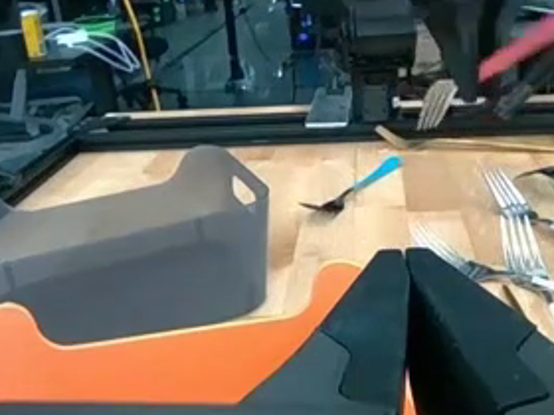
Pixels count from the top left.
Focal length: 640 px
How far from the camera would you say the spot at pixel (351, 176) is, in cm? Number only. 65.5
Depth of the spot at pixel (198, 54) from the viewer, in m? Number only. 3.742
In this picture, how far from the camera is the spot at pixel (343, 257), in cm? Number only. 50.3
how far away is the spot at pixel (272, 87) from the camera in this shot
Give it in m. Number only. 3.776
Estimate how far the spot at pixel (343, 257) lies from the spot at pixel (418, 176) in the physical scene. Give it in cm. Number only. 17.7
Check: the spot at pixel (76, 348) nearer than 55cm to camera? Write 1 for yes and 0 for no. 1
